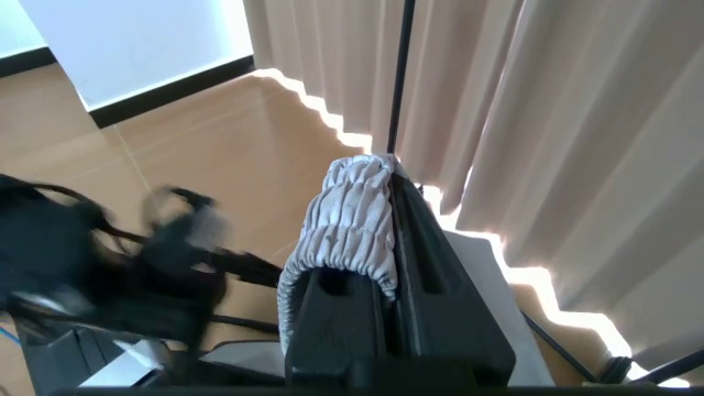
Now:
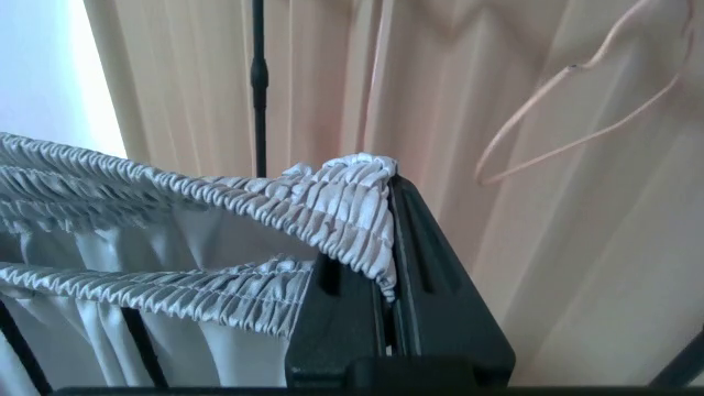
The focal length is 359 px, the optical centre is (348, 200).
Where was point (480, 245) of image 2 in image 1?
[636, 144]
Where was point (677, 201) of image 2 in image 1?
out of view
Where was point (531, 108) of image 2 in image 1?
out of view
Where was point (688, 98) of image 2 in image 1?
out of view
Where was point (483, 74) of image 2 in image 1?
out of view
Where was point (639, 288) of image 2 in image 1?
out of view
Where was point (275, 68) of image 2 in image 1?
out of view
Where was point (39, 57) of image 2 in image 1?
out of view
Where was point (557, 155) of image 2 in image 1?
out of view
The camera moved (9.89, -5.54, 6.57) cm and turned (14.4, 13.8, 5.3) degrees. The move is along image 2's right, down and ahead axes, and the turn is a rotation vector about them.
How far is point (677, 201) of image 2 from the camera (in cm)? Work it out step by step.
Match in image 1: out of view, so can't triangulate
Depth ≈ 50.0 cm
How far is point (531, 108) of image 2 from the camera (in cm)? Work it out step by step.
Match in image 1: out of view, so can't triangulate
Depth ≈ 53.5 cm
